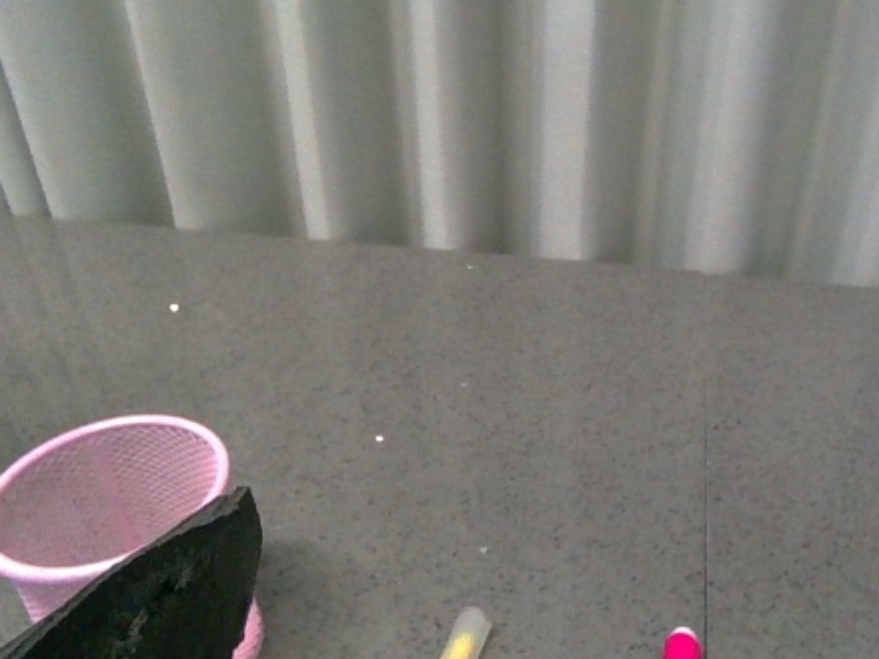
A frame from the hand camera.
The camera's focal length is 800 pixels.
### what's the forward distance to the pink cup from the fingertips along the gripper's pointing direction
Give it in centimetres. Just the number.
18

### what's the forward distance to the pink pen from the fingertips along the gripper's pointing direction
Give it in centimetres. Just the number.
15

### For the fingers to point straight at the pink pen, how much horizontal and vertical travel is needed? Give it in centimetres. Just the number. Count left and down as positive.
[-6, 21]

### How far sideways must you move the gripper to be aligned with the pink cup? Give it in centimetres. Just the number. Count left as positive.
19

